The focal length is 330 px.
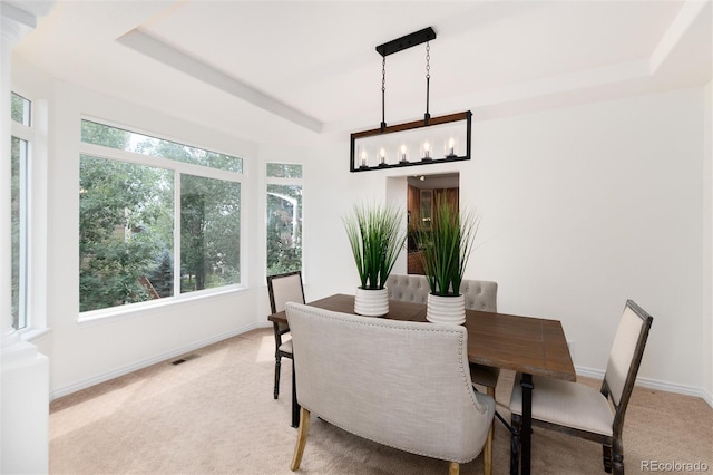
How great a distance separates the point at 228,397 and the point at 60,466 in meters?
1.01

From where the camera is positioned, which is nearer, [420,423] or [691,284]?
[420,423]

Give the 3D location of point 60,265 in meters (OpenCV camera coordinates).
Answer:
(-2.41, 0.23, 2.66)

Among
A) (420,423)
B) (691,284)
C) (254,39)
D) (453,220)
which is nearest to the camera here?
(420,423)

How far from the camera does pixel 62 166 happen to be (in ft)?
8.71

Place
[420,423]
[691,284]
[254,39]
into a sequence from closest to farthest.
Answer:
[420,423], [254,39], [691,284]

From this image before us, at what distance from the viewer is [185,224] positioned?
370cm

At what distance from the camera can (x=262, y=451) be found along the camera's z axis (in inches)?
77.9

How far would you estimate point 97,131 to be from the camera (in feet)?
9.59

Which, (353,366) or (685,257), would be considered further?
(685,257)

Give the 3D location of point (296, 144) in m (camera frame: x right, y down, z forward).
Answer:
(-0.81, -1.26, 4.43)

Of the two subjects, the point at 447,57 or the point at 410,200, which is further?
the point at 410,200

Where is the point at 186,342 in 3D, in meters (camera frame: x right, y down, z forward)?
(-1.87, 1.16, 3.59)

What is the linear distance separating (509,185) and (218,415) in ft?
10.8

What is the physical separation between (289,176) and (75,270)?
260cm

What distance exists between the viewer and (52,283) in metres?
2.61

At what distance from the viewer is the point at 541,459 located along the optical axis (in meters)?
1.90

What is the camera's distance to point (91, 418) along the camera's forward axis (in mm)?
2293

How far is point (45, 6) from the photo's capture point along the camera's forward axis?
1559 millimetres

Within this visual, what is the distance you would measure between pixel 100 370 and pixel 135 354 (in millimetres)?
291

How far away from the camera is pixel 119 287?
3.14 m

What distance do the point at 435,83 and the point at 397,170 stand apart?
115cm

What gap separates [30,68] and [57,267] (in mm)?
1495
